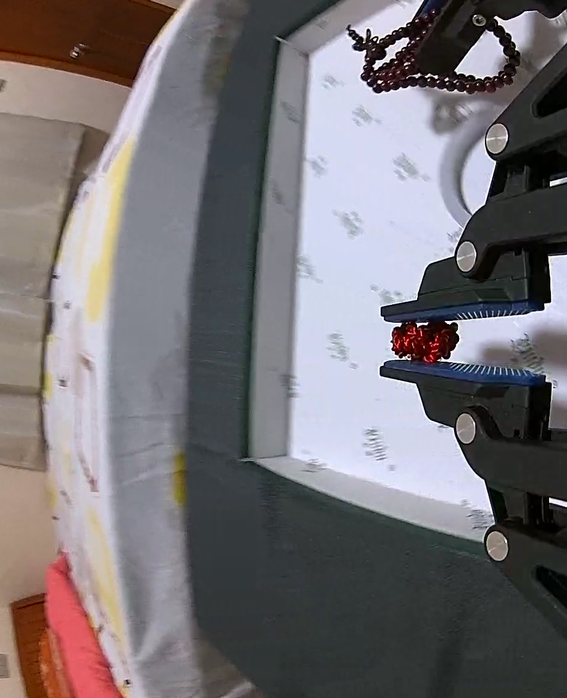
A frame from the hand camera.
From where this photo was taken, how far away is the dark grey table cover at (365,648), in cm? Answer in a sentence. The distance from the camera to the dark grey table cover at (365,648) comes out to 17.8 cm.
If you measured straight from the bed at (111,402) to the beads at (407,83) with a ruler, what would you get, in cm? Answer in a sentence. The actual distance between the bed at (111,402) and the beads at (407,83) is close to 42.6 cm.
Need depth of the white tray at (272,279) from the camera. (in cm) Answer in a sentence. The depth of the white tray at (272,279) is 23.8 cm.
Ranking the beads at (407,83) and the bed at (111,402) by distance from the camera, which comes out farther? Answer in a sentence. For the beads at (407,83) versus the bed at (111,402), the deeper object is the bed.
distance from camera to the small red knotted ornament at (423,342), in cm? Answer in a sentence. The small red knotted ornament at (423,342) appears at a camera distance of 10.9 cm.
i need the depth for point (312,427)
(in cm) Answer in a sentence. From where the picture was taken, point (312,427) is about 22.8 cm away.
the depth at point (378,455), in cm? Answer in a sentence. In this image, the depth of point (378,455) is roughly 18.8 cm.
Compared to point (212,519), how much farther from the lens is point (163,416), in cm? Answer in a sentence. The depth of point (163,416) exceeds that of point (212,519) by 8.5 cm.
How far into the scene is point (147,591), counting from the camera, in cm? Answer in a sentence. The distance from the camera to point (147,591) comes out to 42.7 cm.
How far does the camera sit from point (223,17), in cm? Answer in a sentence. Point (223,17) appears at a camera distance of 43.4 cm.
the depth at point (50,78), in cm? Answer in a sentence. The distance from the camera to point (50,78) is 136.4 cm.
